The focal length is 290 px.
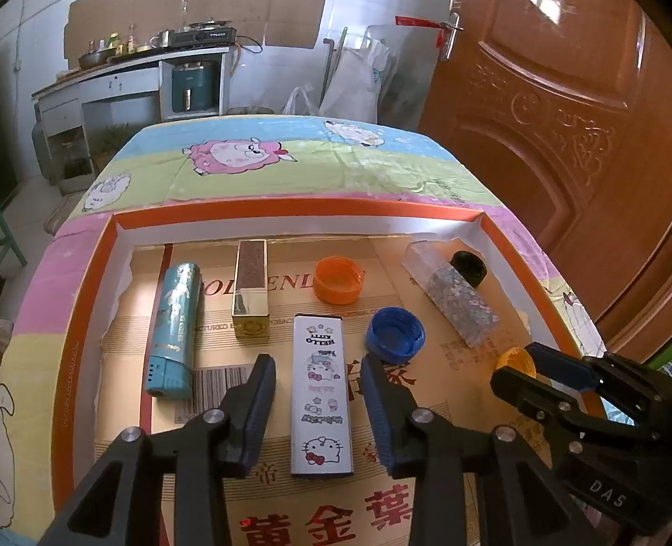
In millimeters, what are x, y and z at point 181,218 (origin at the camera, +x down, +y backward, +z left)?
(-37, -164, 100)

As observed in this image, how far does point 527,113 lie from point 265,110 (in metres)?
1.55

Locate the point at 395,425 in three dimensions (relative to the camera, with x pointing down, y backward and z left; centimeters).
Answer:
(4.5, -7.4, -1.8)

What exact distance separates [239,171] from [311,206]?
0.410 ft

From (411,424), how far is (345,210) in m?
0.15

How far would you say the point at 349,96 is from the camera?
112.8cm

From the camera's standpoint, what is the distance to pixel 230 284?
15.9cm

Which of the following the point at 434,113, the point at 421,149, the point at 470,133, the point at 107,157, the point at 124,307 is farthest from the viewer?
the point at 107,157

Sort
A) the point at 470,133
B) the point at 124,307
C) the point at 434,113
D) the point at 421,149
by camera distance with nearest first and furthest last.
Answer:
the point at 124,307
the point at 421,149
the point at 470,133
the point at 434,113

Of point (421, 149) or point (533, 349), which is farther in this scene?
point (421, 149)

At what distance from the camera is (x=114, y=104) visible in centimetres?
110.0

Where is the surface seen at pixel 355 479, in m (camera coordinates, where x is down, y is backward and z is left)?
(0.089, -0.100, -0.010)

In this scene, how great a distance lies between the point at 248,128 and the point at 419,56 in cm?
134.4

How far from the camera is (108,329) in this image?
0.12 m

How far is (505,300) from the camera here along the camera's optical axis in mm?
199

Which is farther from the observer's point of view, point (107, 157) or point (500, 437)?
point (107, 157)

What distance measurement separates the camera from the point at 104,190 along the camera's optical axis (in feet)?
0.70

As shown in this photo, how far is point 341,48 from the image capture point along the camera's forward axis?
1414mm

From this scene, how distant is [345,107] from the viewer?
116.7 centimetres

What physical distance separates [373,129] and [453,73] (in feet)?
1.74

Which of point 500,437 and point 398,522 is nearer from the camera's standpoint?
point 500,437

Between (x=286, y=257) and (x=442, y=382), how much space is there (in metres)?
0.12

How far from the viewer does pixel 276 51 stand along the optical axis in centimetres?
135.2
